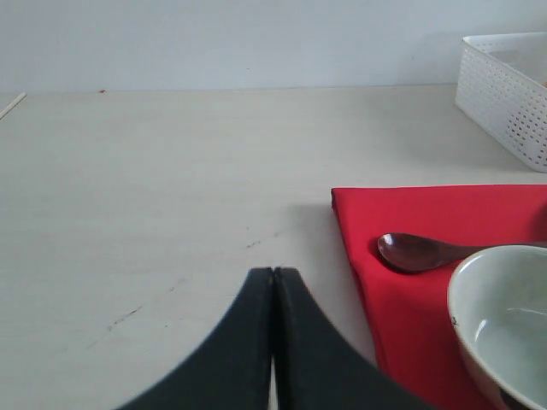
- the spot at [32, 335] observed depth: 31.7cm
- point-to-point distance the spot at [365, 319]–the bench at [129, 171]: 31.8cm
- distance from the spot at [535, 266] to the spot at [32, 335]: 36.3cm
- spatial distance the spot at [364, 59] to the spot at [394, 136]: 17.9cm
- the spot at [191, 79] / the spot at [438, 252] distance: 48.4cm
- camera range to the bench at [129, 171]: 49.5cm
